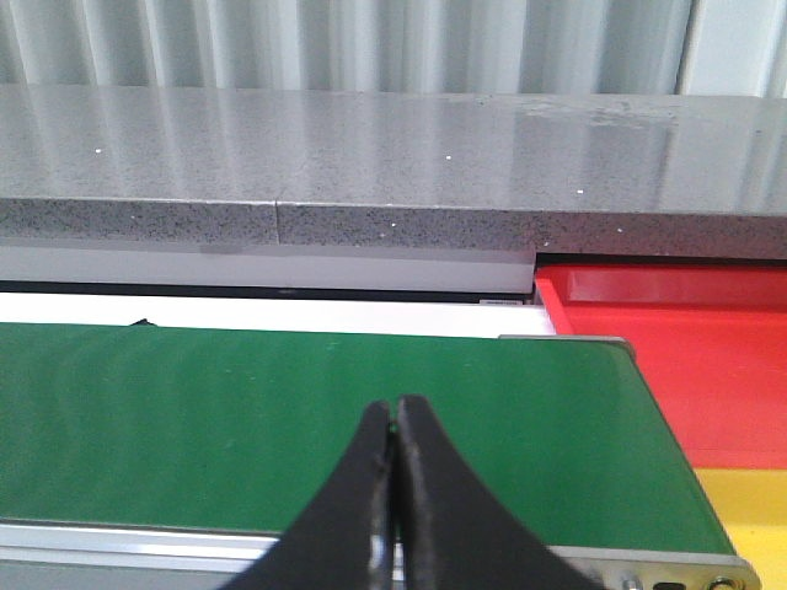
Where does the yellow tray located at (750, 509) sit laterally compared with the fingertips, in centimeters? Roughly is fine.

Estimate: 18 cm right.

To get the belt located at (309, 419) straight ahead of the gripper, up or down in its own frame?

It's down.

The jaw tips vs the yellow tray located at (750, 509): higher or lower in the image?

The jaw tips are higher in the image.

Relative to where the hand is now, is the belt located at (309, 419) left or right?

The answer is left.

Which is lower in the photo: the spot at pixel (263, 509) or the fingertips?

The spot at pixel (263, 509) is lower in the photo.

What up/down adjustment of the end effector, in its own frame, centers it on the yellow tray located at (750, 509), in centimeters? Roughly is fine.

It's 15 cm down.

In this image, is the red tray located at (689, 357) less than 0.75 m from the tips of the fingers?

yes

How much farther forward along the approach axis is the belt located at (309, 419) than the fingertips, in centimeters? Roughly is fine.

About 15 cm along the axis.

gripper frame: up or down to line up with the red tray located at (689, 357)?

It's down.

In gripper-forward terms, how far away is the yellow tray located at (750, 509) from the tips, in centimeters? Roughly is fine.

About 16 cm.

